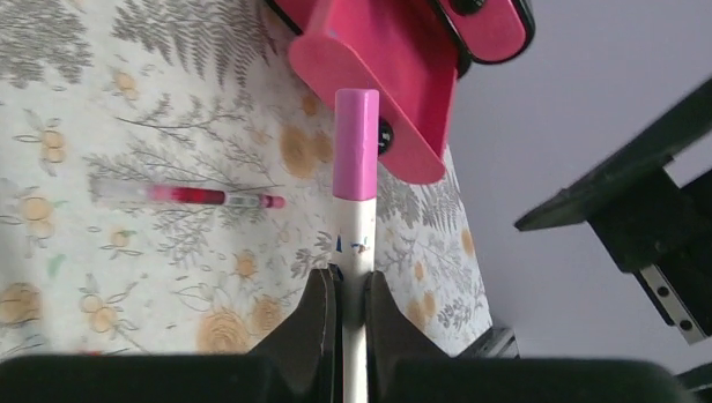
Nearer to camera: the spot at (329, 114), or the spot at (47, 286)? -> The spot at (47, 286).
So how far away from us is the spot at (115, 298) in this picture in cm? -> 24.8 cm.
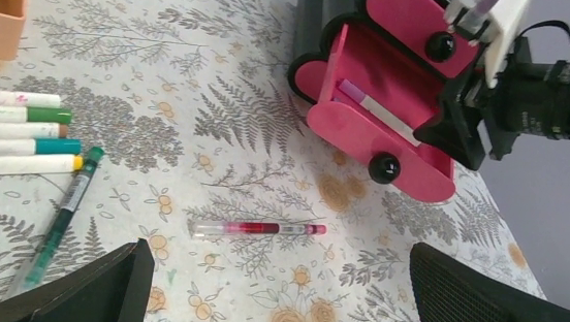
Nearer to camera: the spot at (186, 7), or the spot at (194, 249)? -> The spot at (194, 249).
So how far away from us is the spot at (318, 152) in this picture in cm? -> 50.0 cm.
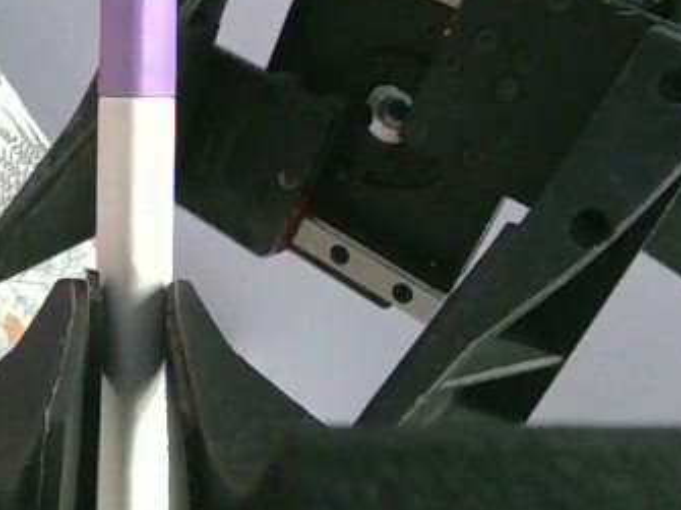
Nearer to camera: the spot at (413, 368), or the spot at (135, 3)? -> The spot at (135, 3).
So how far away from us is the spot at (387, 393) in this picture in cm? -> 17.8 cm.
